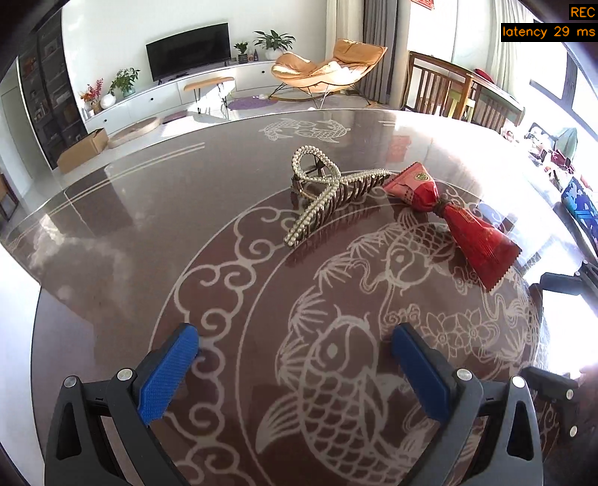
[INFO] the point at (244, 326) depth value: 119 millimeters
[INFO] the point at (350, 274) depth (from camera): 138 millimeters
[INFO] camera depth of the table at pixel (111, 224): 172 millimeters
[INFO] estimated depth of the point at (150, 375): 66 millimeters
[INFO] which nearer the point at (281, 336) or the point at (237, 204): The point at (281, 336)
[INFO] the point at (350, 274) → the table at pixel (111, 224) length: 218 millimeters
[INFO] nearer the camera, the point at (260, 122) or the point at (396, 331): The point at (396, 331)
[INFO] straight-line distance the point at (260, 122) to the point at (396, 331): 307 millimeters
